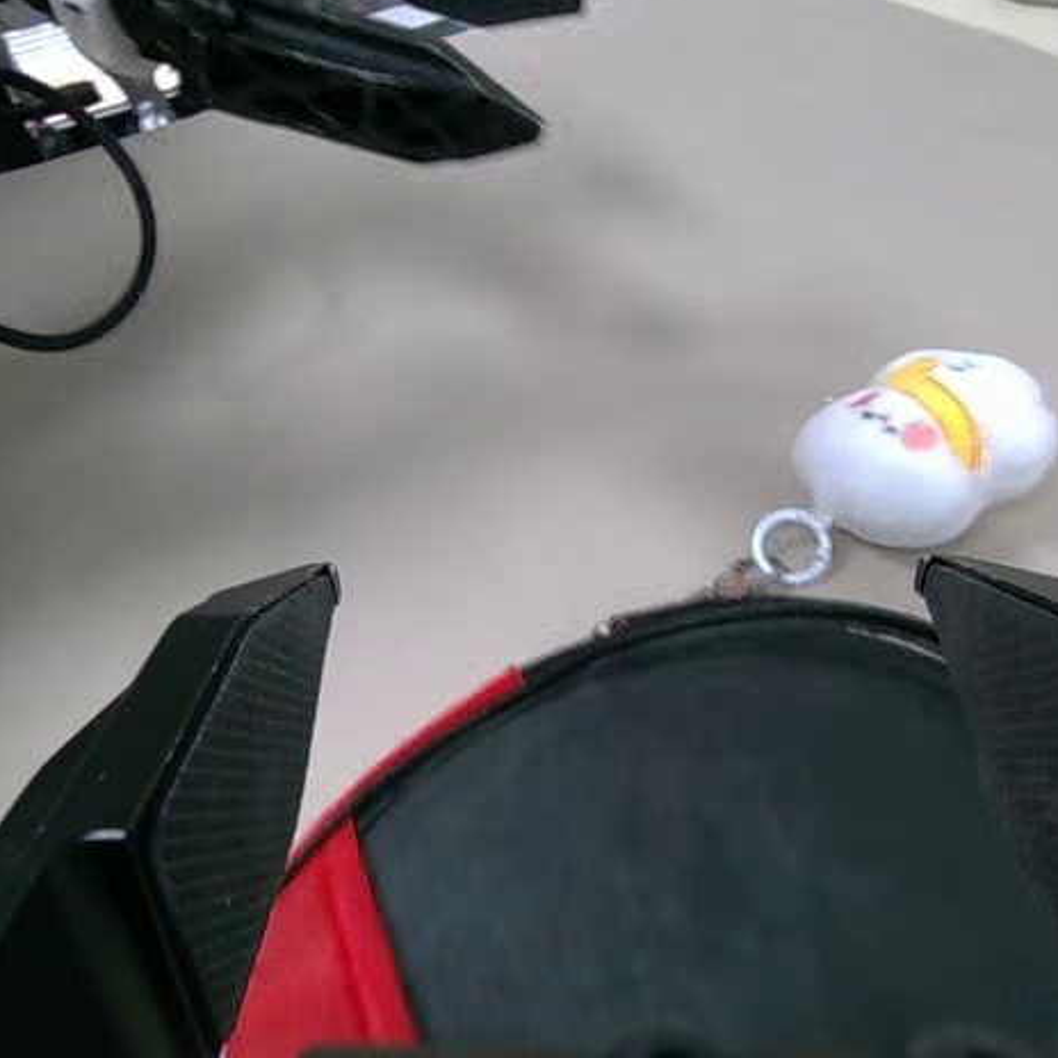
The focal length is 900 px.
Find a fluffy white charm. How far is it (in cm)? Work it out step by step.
Pixel: (947, 436)
Edge pixels: (756, 556), (1033, 380)
Size in pixels = √((1033 - 756)² + (556 - 380)²) = 328 px
True size ≈ 8.7 cm
Depth = focal length · true size / size in pixels = 900 · 8.7 / 328 = 23.9 cm
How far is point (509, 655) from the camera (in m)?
0.25
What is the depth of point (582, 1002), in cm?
18.2
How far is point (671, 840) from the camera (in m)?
0.20
